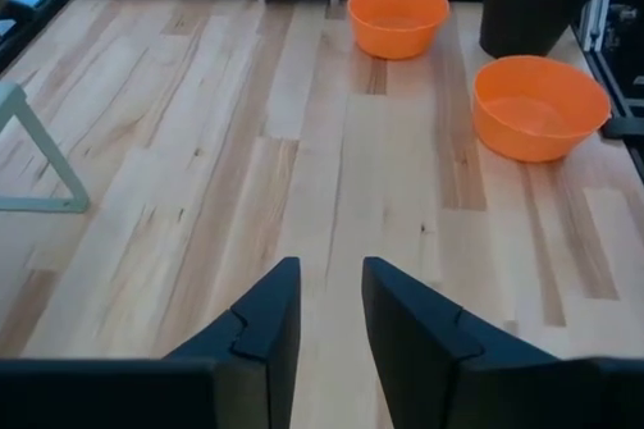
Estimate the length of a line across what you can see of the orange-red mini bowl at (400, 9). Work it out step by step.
True span ≈ 11.3 cm
Edges: (351, 20), (443, 20)
Span in pixels = 443 − 351 = 92 px
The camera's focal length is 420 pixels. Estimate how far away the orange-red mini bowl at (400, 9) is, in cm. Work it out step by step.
Distance from the camera = focal length × true span ÷ span in pixels = 420 × 11.3 ÷ 92 = 51.6 cm
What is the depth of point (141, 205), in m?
0.39
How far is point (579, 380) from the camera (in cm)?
3.6
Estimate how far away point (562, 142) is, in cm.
36.0
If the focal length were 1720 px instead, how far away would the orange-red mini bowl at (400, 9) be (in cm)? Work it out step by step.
Distance from the camera = focal length × true span ÷ span in pixels = 1720 × 11.3 ÷ 92 = 211.3 cm
